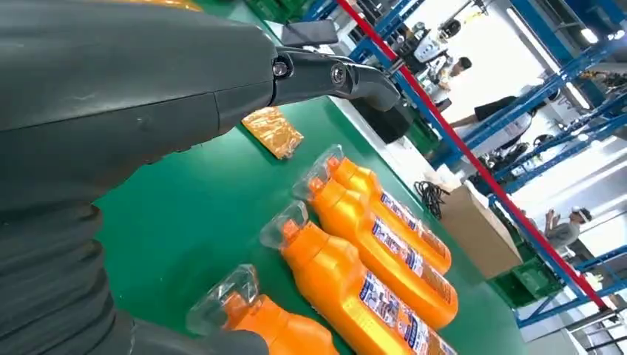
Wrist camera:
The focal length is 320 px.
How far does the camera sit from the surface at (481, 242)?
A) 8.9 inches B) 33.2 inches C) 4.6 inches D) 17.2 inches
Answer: B) 33.2 inches
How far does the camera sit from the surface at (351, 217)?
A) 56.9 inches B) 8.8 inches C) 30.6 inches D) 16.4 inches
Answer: D) 16.4 inches
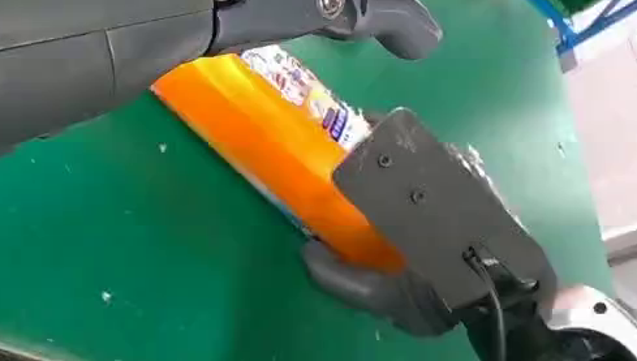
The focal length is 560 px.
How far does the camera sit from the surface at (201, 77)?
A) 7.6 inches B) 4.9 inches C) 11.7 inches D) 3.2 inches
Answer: C) 11.7 inches
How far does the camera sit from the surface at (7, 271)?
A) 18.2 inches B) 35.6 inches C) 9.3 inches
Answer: C) 9.3 inches
